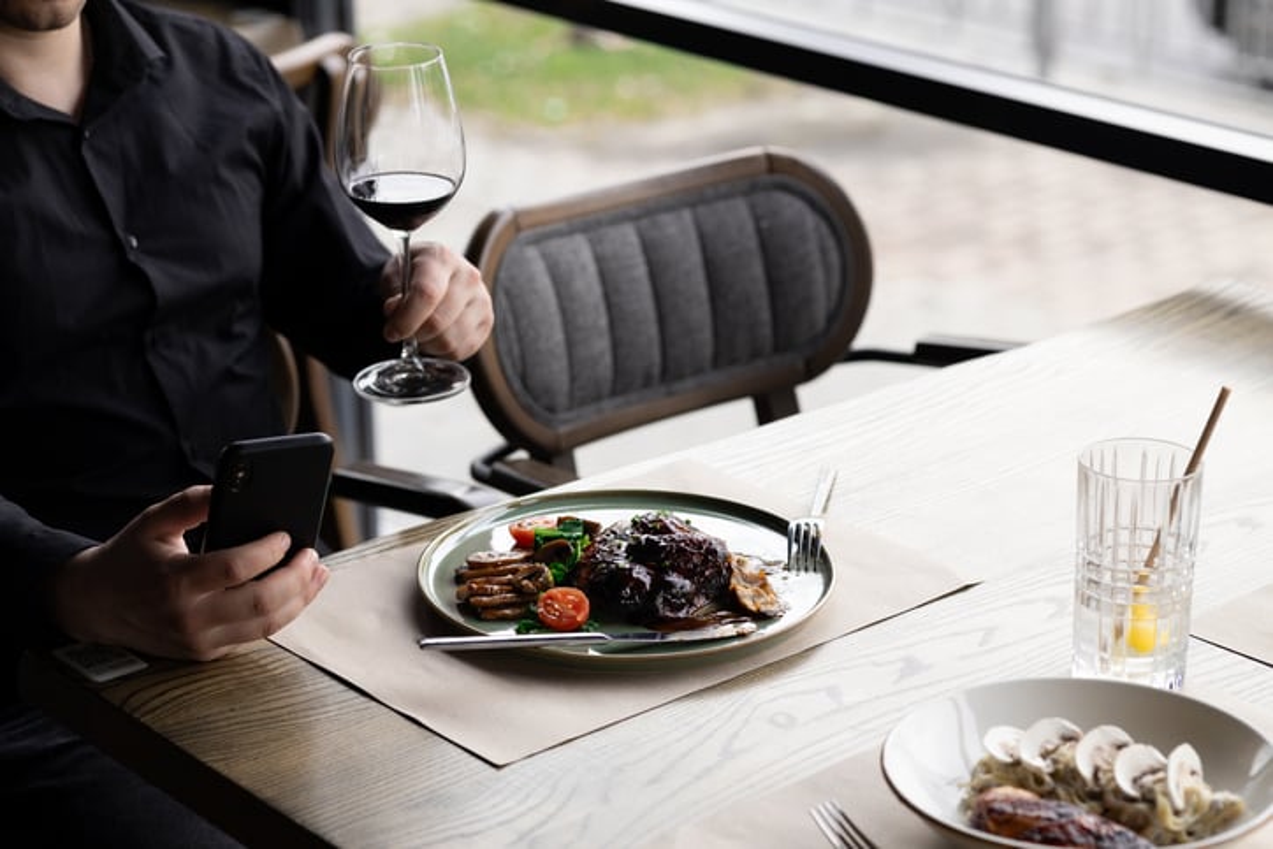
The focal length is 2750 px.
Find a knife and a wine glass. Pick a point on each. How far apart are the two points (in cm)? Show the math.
Knife: pixel (581, 637), depth ≈ 167.1 cm
Wine glass: pixel (403, 183), depth ≈ 190.6 cm
Gap in the image plane ≈ 32.2 cm
Depth gap = 190.6 - 167.1 = 23.5 cm
Distance = √(gap in the image plane² + depth gap²) = √(32.2² + 23.5²) = 39.9 cm
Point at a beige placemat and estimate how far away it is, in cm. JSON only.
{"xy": [570, 691], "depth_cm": 164.3}
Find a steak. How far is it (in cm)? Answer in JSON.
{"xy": [653, 568], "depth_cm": 172.0}
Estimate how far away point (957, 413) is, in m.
2.059
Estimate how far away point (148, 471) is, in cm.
217.1
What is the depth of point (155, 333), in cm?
217.8
